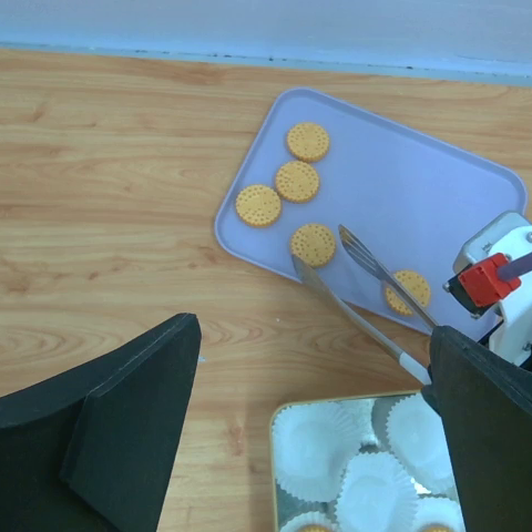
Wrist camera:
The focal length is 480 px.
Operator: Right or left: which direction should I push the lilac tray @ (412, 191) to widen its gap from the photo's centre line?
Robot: Right
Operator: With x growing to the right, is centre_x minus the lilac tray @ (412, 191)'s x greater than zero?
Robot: No
